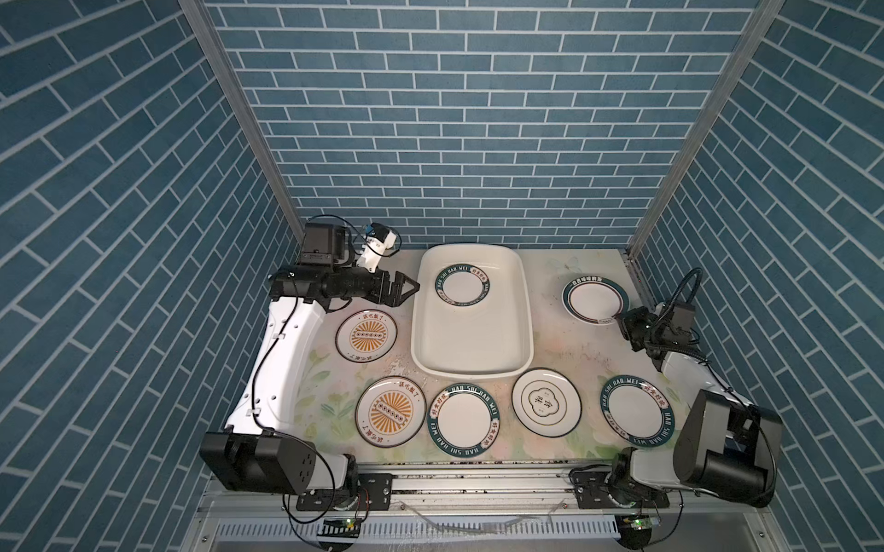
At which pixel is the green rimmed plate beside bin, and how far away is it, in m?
(461, 284), 1.122 m
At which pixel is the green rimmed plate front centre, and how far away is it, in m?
(463, 420), 0.848 m
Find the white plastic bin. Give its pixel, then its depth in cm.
(471, 319), 104.4 cm
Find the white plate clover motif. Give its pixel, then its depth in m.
(546, 402), 0.881 m
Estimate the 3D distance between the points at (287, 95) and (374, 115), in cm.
21.8
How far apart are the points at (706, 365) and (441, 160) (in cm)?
80.6
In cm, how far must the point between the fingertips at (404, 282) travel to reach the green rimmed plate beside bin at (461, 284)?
41.0
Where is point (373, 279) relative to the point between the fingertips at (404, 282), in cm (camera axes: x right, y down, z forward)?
-4.2, -0.6, -9.3
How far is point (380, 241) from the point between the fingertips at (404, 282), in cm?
12.3
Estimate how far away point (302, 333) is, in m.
0.459
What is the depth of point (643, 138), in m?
0.954
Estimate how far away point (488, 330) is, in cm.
102.3
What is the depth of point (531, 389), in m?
0.902
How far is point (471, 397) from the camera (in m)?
0.884
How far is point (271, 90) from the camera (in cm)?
84.8
